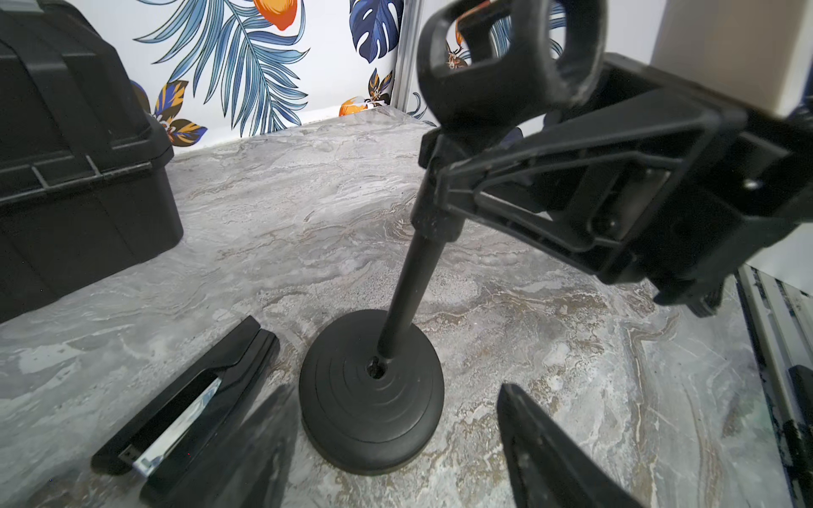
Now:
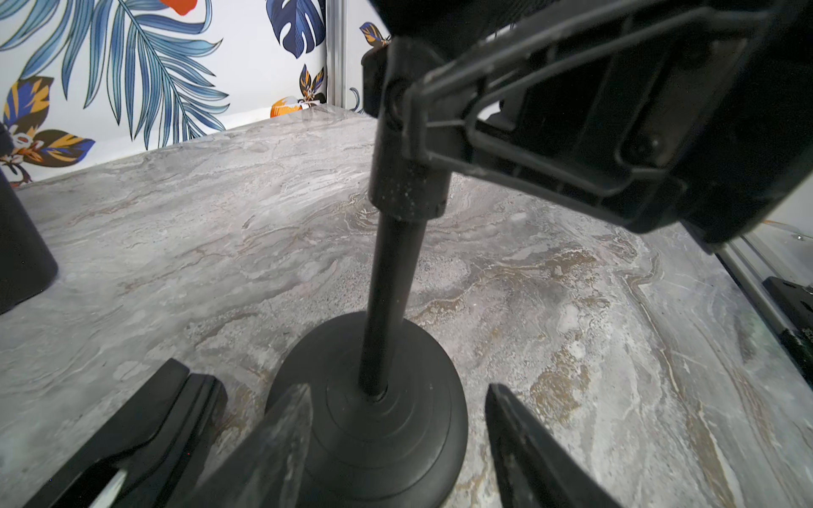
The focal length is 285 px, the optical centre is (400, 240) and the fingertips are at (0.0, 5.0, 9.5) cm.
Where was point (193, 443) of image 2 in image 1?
[258, 373]
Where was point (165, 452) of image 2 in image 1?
[243, 374]
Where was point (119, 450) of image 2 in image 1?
[218, 365]
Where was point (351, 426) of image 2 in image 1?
[356, 390]
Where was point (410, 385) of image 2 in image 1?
[404, 374]
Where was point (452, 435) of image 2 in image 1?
[426, 417]
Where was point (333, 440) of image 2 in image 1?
[343, 396]
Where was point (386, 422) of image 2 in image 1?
[380, 395]
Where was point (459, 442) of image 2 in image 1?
[430, 424]
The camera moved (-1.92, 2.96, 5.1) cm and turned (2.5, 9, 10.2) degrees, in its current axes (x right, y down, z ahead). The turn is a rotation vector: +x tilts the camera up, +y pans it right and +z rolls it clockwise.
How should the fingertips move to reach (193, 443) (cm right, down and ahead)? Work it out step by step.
Match in image 1: (258, 373)
Lens distortion: small, but non-square pixels can throw off triangulation
Depth: about 12.4 cm
Right of the camera: about -9.1 cm
Down from the camera: about 8.3 cm
Offset = (right, down, depth) - fingertips = (-9.1, 8.3, 12.4) - (0.0, 5.0, 9.5) = (-9.1, 3.3, 2.9) cm
Between the fingers? no
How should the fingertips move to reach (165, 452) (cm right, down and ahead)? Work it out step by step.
Match in image 1: (243, 374)
Lens distortion: small, but non-square pixels can throw off triangulation
Depth: about 11.9 cm
Right of the camera: about -9.8 cm
Down from the camera: about 8.3 cm
Offset = (right, down, depth) - fingertips = (-9.8, 8.3, 11.9) - (0.0, 5.0, 9.5) = (-9.8, 3.3, 2.4) cm
Between the fingers? no
